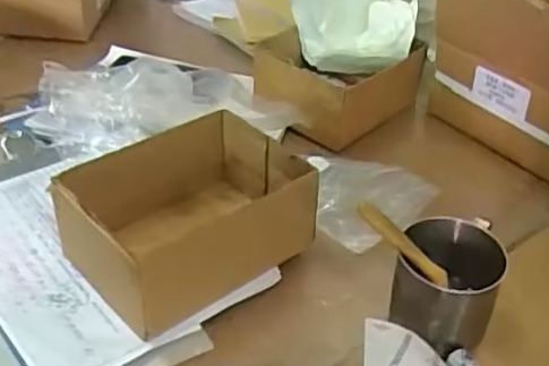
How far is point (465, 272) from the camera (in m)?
0.536
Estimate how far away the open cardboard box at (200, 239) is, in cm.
62.5
